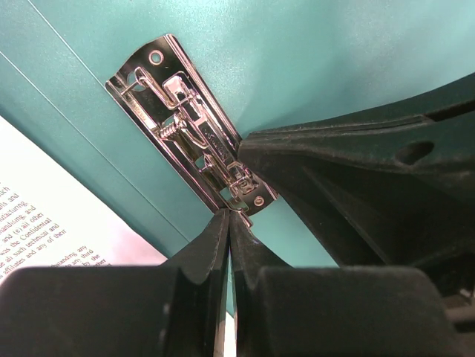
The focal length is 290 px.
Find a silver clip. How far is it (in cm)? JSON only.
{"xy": [159, 88], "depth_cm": 12.5}
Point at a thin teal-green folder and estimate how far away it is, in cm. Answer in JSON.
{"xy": [280, 62], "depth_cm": 13.3}
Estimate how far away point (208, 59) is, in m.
0.125
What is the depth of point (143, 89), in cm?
12.4
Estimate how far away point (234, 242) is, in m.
0.101
